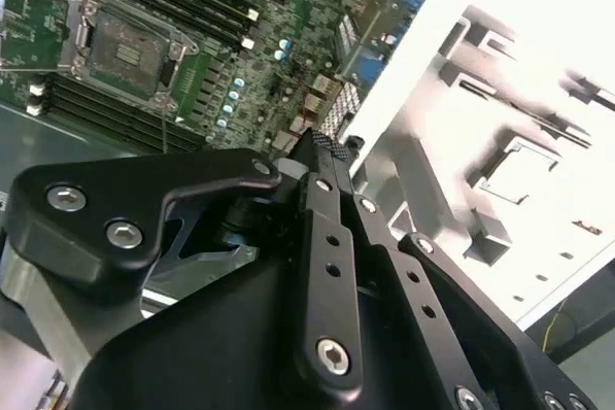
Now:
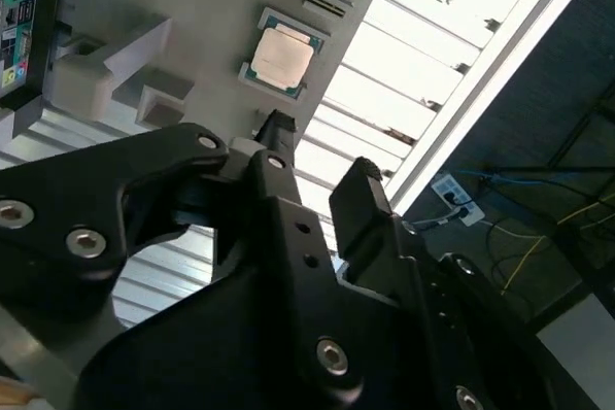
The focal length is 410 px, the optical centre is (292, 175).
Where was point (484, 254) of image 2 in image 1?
hidden
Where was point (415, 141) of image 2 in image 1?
[600, 232]
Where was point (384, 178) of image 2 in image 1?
[563, 259]
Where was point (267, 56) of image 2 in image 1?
[505, 172]
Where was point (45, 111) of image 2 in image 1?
hidden
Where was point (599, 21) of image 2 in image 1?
out of view
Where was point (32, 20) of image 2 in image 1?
hidden
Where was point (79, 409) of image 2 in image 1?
on the gripper
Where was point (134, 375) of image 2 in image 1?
on the gripper
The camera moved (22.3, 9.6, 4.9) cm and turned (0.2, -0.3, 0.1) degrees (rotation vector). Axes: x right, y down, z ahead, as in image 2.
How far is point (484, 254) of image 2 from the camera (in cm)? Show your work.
Same point in image 1: hidden, so can't triangulate
Depth ≈ 151.9 cm
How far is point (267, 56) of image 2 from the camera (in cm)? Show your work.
Same point in image 1: (505, 172)
Lens distortion: small
Corrected for the turn = (505, 172) rotated by (-0.2, 0.3, -0.1) degrees = (508, 173)
Parallax in x = 508 - 267 = 241 px
Pixels from centre = 508 - 292 = 216 px
Depth = (focal length · move right - pixels from centre · move ahead) / parallax = (410 · 22.3 - 216 · 4.9) / 241 = (9143 - 1058.4) / 241 = 8084.6 / 241 = 33.5 cm
